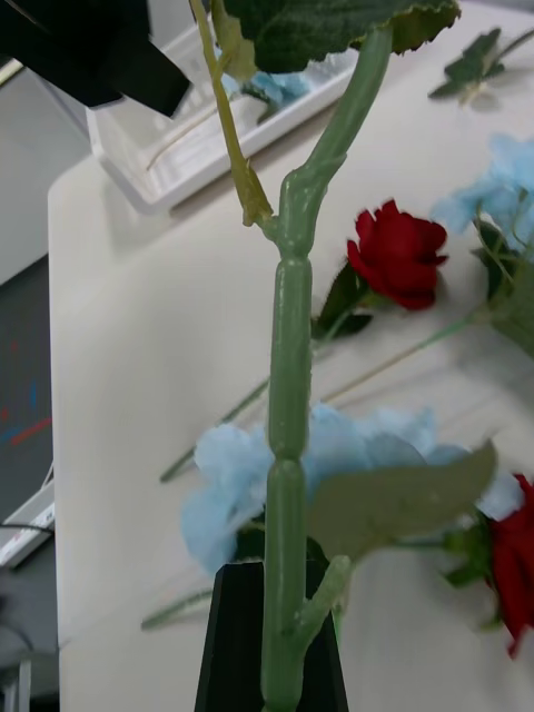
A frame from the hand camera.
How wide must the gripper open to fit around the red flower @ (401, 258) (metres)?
0.071

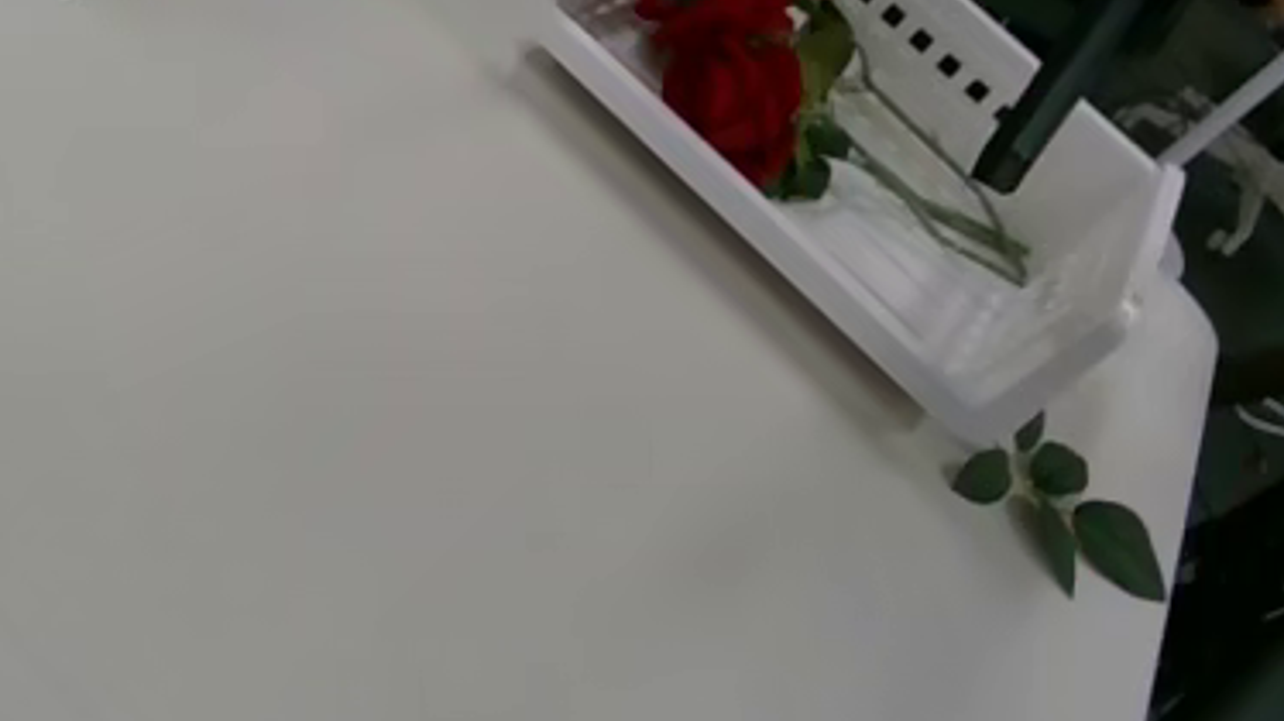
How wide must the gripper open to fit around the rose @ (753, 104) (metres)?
0.083

